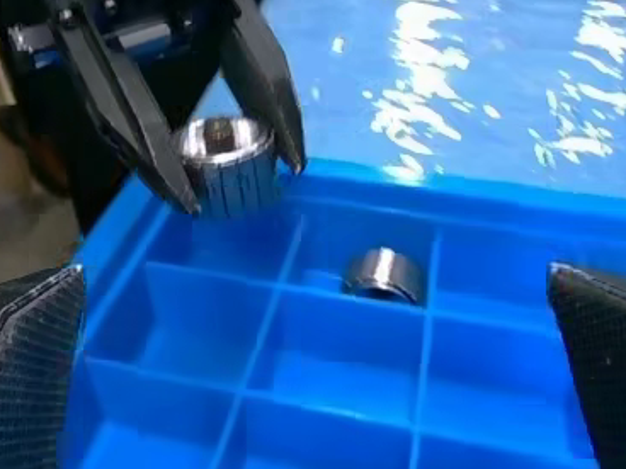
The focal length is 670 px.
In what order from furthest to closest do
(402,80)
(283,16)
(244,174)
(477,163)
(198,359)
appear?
(283,16)
(402,80)
(477,163)
(198,359)
(244,174)

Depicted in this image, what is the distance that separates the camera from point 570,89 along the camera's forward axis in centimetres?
44.5

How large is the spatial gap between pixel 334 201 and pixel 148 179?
88 mm

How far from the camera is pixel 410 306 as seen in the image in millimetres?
232

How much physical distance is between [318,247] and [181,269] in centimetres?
5.9

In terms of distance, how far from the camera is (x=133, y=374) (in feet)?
0.689

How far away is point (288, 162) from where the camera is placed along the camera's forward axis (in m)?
0.215

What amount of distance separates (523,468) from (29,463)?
0.153m

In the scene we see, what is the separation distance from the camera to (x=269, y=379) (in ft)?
0.775

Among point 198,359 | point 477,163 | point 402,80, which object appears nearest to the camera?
point 198,359

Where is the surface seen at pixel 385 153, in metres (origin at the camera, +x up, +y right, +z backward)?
(0.044, 0.039, -0.374)

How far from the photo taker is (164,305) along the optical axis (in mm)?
250

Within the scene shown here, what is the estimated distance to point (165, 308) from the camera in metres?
0.250

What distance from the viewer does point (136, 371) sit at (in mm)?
210

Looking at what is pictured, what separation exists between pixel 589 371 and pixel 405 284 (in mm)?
150

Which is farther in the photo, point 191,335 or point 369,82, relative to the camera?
point 369,82

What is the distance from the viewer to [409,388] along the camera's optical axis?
0.786ft

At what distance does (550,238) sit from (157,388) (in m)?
0.150

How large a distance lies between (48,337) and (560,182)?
1.048 ft

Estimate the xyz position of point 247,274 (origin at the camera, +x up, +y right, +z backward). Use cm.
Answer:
(-1.6, -2.7, -27.0)

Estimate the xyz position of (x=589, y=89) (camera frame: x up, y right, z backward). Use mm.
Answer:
(94, 176, -446)

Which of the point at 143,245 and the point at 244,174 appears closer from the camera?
the point at 244,174

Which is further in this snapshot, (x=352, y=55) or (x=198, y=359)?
(x=352, y=55)
